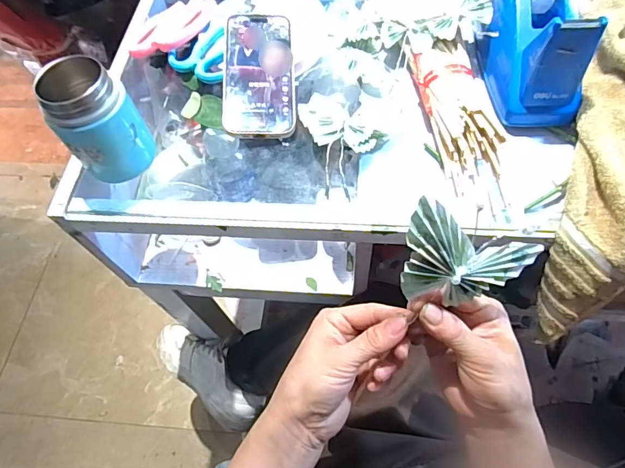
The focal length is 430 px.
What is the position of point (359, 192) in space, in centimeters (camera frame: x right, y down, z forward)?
(4.5, -3.9, 41.3)

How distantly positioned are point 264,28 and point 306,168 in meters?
0.170

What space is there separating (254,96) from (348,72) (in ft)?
0.354

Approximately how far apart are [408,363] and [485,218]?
0.576 feet

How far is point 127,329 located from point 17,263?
422mm

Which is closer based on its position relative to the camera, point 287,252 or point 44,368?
point 287,252

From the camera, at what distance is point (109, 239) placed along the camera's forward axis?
0.497 m

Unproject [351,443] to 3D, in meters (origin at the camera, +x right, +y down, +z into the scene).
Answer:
(0.038, 0.205, 0.425)

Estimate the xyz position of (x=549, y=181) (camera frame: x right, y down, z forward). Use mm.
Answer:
(221, -49, 405)

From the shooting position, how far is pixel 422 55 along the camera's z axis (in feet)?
1.486

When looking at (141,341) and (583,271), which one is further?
(141,341)

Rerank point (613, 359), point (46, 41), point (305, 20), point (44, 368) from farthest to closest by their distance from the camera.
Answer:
point (46, 41)
point (44, 368)
point (613, 359)
point (305, 20)

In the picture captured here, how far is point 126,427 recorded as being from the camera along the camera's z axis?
104.4 centimetres

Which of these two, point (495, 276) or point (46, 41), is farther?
point (46, 41)

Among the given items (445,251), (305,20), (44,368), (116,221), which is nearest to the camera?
(445,251)

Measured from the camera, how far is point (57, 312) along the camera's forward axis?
119.8cm

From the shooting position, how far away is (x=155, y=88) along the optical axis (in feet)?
1.914

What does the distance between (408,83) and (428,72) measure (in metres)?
0.033

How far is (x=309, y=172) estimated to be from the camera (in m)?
0.425

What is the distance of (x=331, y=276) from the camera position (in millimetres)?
551

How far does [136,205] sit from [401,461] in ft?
1.168

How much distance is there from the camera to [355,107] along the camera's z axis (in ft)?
1.502

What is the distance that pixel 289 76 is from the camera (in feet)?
1.495
